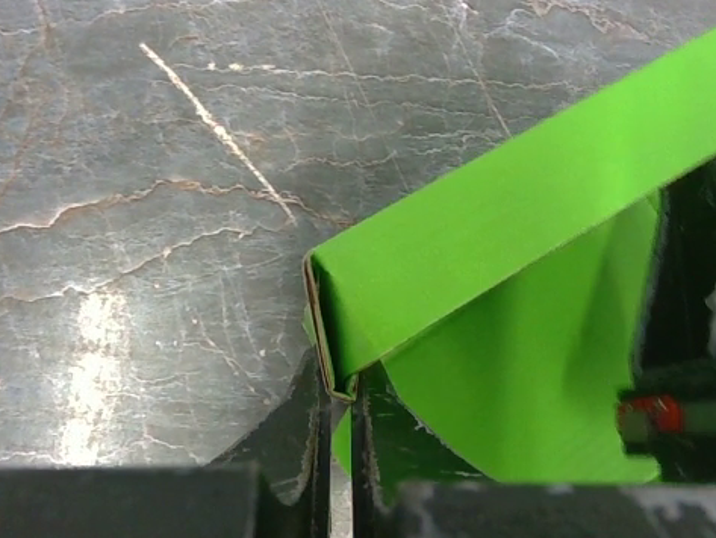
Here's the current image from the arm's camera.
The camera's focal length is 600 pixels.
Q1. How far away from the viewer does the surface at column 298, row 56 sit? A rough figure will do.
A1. About 19 centimetres.

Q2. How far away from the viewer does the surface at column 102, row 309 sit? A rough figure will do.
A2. About 17 centimetres.

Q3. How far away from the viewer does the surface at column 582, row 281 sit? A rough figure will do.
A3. About 20 centimetres.

